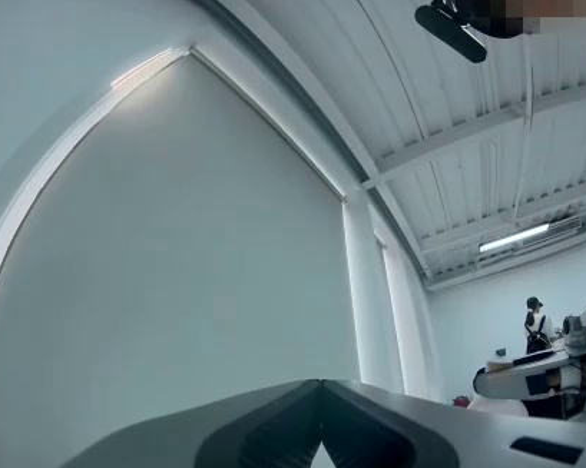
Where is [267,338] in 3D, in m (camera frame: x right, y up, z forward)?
(-0.098, -0.359, 0.696)

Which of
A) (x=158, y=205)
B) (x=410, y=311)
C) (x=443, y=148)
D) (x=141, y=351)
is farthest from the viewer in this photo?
(x=410, y=311)

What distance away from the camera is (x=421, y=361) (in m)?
1.663

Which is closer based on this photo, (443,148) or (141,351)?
(141,351)

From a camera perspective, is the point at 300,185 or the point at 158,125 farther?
the point at 300,185

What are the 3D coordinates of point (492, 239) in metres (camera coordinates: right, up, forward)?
(3.005, 0.033, 2.494)

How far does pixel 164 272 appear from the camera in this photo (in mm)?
535

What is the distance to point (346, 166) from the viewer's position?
5.674 ft

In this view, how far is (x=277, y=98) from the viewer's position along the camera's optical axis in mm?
1248

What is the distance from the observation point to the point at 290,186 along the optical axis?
127.9 cm

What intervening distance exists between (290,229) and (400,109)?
1.399 metres

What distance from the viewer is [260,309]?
0.734 meters

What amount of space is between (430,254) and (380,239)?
160.0 centimetres

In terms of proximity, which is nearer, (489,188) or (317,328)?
(317,328)

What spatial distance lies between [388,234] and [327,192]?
1.087 m

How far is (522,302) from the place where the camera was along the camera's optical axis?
98.59 inches

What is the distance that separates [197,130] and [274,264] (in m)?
0.632

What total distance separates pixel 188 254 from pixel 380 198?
217.3 centimetres

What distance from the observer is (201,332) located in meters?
0.534

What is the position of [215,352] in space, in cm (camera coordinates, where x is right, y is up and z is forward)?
(-22.4, -32.0, 53.5)

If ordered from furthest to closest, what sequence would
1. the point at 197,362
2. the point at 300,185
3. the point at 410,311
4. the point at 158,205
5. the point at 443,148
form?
1. the point at 410,311
2. the point at 443,148
3. the point at 300,185
4. the point at 158,205
5. the point at 197,362

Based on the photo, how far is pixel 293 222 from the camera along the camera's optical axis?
1148 millimetres

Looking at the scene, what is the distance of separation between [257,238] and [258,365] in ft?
1.585
